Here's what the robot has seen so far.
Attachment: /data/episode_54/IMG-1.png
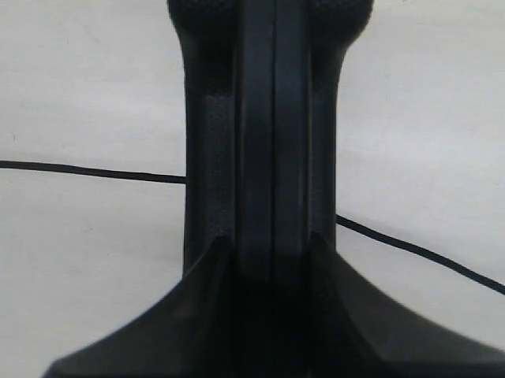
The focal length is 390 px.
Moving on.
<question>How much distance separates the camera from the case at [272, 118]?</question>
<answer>104 millimetres</answer>
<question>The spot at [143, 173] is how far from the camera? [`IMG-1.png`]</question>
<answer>326 millimetres</answer>
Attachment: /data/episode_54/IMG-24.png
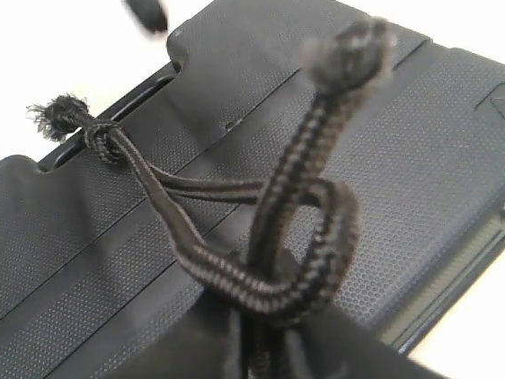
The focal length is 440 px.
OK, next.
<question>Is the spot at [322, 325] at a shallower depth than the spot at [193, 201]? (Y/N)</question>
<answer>Y</answer>
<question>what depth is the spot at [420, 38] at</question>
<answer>214 millimetres</answer>
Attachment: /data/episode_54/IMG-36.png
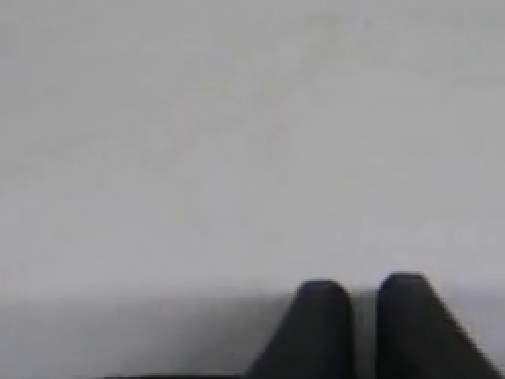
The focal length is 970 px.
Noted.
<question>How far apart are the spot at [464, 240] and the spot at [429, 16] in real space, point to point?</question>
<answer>34 millimetres</answer>
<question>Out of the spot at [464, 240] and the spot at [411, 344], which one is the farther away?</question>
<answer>The spot at [464, 240]</answer>
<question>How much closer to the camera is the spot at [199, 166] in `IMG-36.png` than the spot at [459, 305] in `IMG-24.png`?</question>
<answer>61 millimetres</answer>
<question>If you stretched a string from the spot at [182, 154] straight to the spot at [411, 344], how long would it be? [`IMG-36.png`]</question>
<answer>54 millimetres</answer>
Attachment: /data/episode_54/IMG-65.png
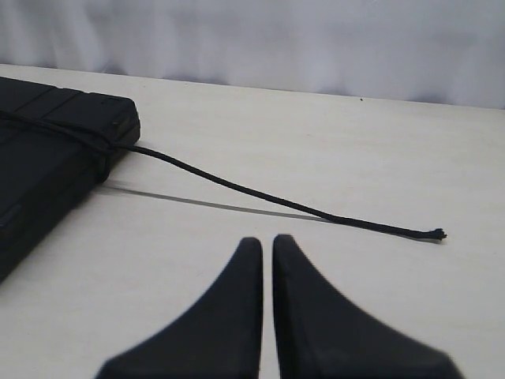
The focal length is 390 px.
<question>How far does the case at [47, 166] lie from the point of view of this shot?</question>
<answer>371 millimetres</answer>
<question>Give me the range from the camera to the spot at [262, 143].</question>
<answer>549 millimetres</answer>
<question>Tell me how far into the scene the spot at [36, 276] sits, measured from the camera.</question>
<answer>336 millimetres</answer>
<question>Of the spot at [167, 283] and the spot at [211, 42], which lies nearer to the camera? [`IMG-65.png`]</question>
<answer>The spot at [167, 283]</answer>
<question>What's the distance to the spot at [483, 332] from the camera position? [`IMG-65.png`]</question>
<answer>318 millimetres</answer>
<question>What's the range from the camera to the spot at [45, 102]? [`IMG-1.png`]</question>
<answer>326 millimetres</answer>
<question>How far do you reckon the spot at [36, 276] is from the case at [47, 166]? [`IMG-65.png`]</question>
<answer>102 millimetres</answer>
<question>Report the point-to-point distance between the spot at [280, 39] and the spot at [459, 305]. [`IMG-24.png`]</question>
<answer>159 millimetres</answer>
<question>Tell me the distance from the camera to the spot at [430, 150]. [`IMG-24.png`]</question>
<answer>178 millimetres</answer>
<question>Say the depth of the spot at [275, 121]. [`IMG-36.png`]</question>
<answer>140 millimetres</answer>
